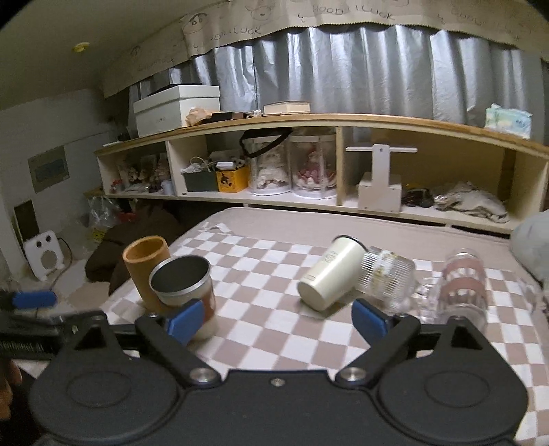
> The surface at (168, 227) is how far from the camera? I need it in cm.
100.1
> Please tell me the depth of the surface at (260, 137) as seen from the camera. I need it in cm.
86.6
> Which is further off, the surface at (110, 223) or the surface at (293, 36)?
surface at (110, 223)
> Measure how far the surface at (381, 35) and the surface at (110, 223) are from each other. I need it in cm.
160.8
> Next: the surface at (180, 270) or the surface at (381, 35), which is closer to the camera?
surface at (180, 270)
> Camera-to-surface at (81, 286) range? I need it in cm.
91.4
